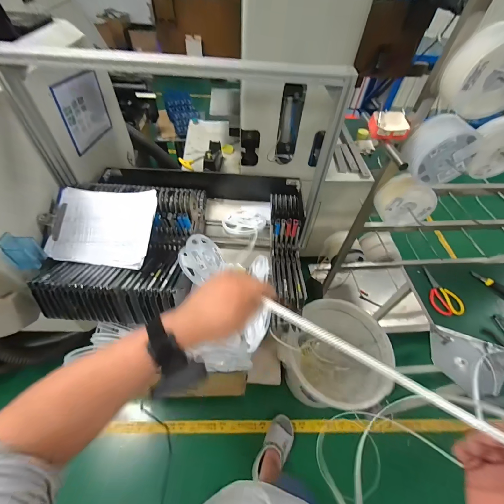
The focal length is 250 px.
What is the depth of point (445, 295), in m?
0.909
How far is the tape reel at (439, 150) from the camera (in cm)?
75.1
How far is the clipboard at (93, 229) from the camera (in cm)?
77.1
